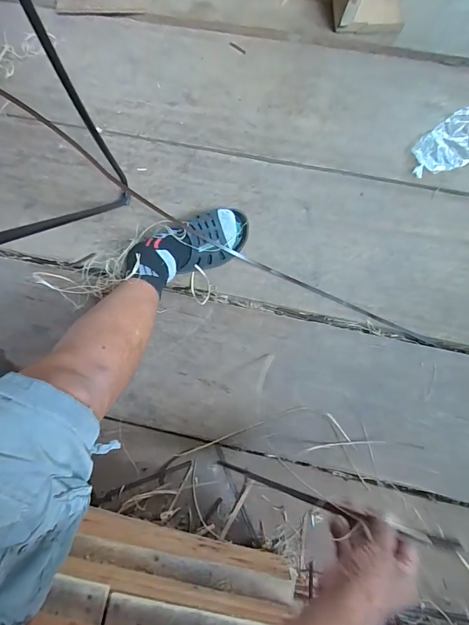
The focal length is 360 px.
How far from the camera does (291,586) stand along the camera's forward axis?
16.97 inches

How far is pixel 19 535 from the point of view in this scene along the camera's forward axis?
30.7 cm

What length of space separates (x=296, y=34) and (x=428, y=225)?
53.9 cm

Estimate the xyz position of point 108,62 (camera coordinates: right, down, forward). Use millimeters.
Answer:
(-294, -581, 838)

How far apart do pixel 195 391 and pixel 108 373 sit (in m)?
0.280

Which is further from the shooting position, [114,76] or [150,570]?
[114,76]

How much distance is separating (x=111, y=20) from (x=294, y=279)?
0.772 m

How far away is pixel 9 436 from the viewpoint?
0.302 meters

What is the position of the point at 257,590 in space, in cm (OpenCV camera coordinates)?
(2.7, 33.0, 42.7)

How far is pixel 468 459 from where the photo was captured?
629 mm

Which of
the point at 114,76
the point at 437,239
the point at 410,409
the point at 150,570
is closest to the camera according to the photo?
the point at 150,570

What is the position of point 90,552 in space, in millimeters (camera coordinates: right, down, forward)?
(-178, 296, 443)

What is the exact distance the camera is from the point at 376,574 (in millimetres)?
334

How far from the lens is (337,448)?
2.085 feet

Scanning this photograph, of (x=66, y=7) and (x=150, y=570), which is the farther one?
(x=66, y=7)

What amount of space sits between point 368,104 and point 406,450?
2.308ft

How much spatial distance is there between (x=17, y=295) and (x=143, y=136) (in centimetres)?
42.6

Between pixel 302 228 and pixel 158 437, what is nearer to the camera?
pixel 158 437

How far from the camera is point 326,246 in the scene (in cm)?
72.9

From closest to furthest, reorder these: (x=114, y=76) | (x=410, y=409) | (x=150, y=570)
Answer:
(x=150, y=570)
(x=410, y=409)
(x=114, y=76)

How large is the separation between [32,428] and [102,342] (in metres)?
0.142

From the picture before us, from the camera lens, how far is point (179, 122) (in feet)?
2.618

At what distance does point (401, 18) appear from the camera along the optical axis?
818 mm
